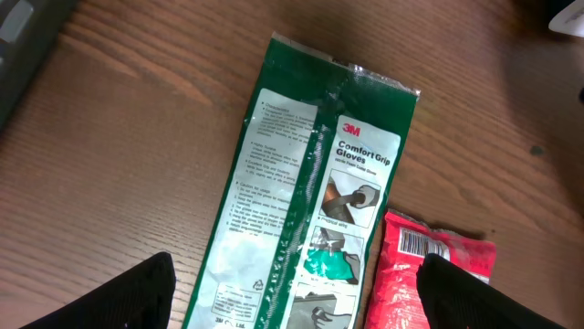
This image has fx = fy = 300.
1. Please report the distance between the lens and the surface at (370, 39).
Approx. 0.274 m
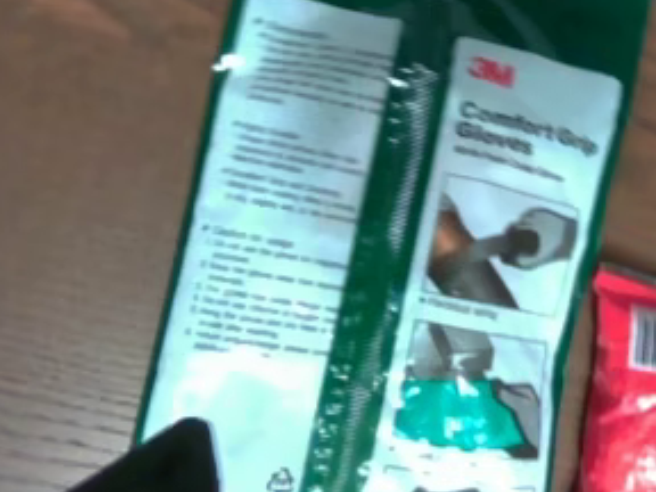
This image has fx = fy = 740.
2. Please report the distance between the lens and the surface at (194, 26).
Approx. 0.251 m
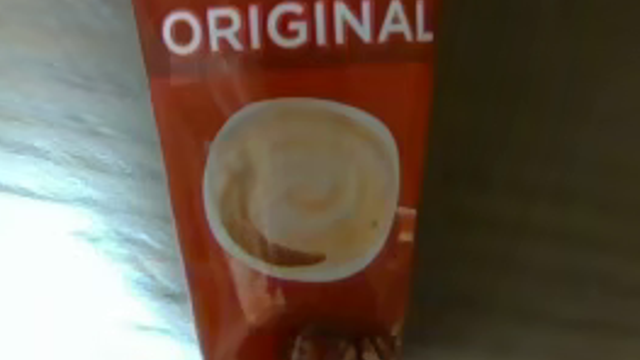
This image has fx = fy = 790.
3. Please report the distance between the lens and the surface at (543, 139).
Approx. 0.101 m
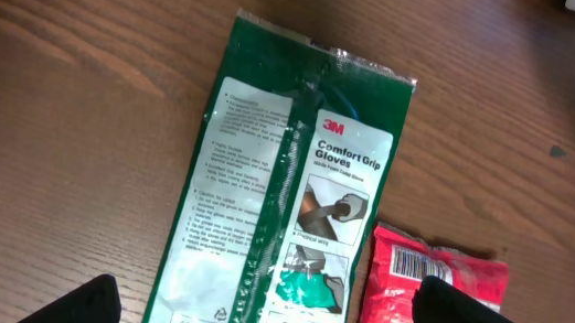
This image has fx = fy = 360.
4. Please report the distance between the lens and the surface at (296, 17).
Approx. 0.269 m
